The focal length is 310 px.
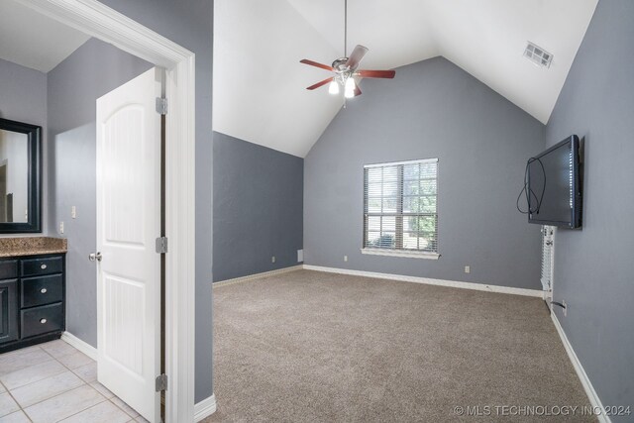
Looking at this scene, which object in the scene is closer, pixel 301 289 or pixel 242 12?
pixel 242 12

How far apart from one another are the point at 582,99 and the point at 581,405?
216 cm

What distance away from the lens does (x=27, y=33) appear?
252cm

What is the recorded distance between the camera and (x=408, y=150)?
18.8ft

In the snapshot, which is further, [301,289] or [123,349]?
[301,289]

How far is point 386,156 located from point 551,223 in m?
3.51

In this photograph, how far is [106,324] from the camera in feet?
6.98

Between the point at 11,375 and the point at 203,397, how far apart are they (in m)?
1.73

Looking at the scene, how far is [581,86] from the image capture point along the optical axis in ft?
7.80

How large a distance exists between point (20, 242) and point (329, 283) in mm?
4090

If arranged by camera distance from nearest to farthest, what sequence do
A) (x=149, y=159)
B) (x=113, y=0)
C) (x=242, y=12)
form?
(x=113, y=0), (x=149, y=159), (x=242, y=12)

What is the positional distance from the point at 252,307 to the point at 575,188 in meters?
3.53

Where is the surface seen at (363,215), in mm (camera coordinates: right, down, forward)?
(942, 81, 6242)

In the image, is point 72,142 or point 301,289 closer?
point 72,142

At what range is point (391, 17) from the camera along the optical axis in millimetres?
4129

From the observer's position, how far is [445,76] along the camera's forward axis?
212 inches

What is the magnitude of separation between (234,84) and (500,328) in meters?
4.73

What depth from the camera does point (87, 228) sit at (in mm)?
2596

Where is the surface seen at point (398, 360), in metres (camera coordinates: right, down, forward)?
(0.68, 1.23, 2.53)

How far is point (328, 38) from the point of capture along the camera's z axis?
482cm

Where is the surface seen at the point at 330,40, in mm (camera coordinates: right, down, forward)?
(214, -2743, 4883)

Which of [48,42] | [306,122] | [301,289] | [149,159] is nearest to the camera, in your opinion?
[149,159]

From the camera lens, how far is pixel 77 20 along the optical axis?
50.8 inches
